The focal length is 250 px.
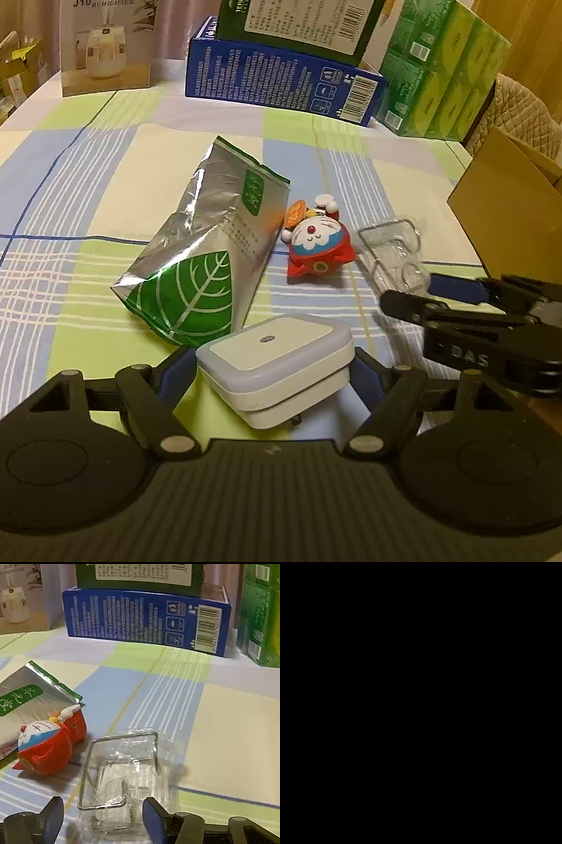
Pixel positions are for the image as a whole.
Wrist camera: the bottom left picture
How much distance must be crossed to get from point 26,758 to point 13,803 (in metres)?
0.04

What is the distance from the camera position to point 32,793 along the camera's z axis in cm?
18.4

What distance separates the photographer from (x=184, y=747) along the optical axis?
0.780 feet

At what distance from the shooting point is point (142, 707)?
0.29m

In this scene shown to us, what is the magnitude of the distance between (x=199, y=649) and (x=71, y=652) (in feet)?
0.67

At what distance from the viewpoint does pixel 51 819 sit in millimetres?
96

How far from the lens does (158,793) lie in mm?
144

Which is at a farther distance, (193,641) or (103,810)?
(193,641)

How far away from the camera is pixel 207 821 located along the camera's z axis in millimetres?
174

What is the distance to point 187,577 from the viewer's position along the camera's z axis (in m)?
0.36

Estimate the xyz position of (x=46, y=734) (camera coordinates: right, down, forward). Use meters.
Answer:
(-0.070, 0.022, 0.185)

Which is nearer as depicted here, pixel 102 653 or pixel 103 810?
pixel 103 810

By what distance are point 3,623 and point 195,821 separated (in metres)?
0.54

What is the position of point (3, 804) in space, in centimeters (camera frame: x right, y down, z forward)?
(-10.6, 7.7, 17.3)

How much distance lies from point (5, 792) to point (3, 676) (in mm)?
216

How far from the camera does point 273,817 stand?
17.6 centimetres

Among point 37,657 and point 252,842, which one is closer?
point 252,842

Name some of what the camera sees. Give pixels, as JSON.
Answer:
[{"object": "clear plastic tray", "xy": [124, 775]}]
